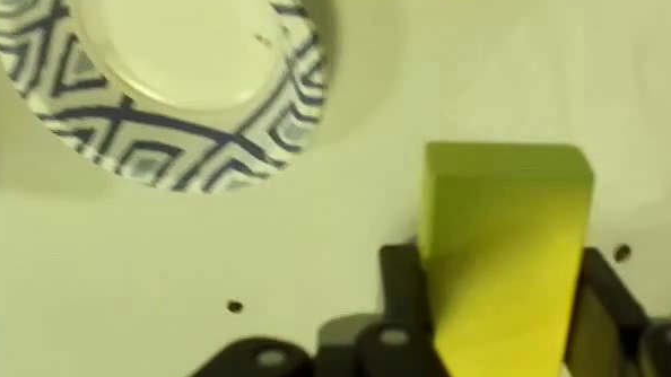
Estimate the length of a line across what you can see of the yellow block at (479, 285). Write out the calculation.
Real span ≈ 2.8 cm
Endpoints: (427, 282), (574, 291)
Span in the image = √((574 - 427)² + (291 - 282)²) = 147 px
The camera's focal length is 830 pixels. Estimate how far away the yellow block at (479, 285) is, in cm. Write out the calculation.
Distance = focal length · real span / span in the image = 830 · 2.8 / 147 = 15.8 cm
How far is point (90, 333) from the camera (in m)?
0.601
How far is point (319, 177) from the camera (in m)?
0.456
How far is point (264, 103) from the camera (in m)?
0.408
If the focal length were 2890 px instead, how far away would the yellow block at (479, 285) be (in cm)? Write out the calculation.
Distance = focal length · real span / span in the image = 2890 · 2.8 / 147 = 55.0 cm
